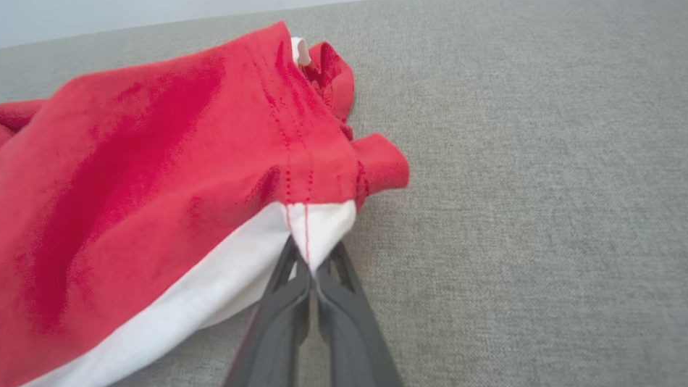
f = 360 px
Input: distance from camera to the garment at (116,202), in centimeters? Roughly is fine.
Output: I'd say 11 cm.
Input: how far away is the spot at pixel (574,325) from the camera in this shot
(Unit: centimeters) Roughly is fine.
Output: The depth is 12 cm.
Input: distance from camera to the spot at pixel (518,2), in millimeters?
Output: It's roughly 280 mm from the lens.
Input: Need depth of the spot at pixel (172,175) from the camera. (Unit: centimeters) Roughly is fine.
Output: Looks like 12 cm.
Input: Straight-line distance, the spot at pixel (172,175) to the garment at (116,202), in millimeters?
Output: 20 mm
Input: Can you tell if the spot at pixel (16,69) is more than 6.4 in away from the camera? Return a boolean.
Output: True
